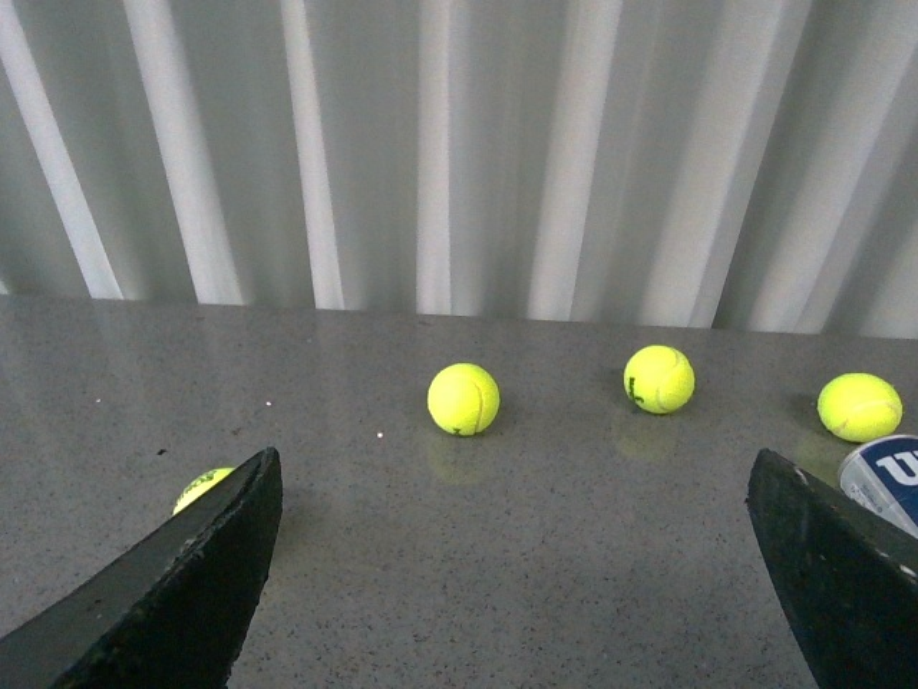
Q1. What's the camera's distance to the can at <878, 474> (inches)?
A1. 15.3 inches

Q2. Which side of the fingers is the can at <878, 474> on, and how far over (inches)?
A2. right: 11.0 inches

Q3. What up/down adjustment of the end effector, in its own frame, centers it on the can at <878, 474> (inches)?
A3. down: 7.8 inches

